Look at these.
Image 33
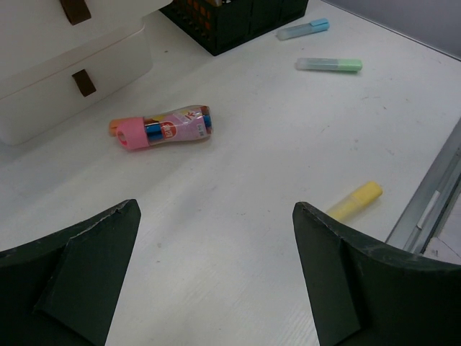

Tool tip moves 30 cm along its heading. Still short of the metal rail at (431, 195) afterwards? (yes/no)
No.
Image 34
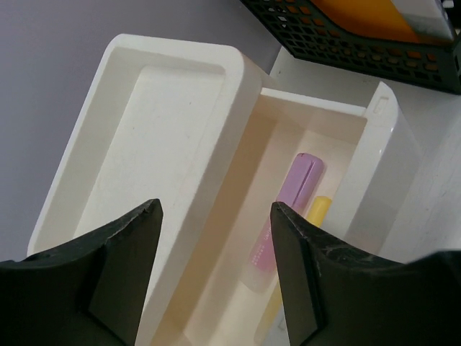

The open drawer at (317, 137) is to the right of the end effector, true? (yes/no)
Yes.
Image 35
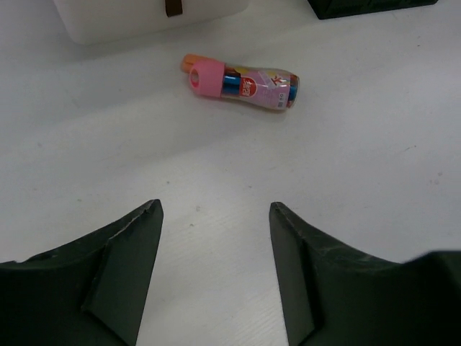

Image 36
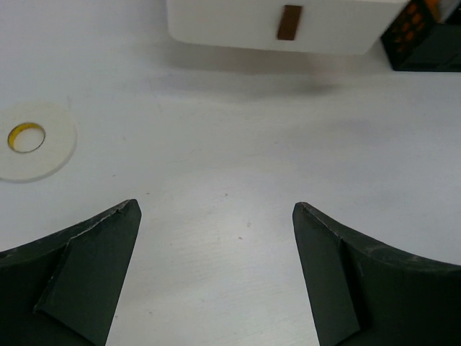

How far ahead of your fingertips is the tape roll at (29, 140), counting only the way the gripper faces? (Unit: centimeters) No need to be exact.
17
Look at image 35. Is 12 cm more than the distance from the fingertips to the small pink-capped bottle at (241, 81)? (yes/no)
No.
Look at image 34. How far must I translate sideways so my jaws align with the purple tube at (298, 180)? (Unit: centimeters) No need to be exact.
6 to the right
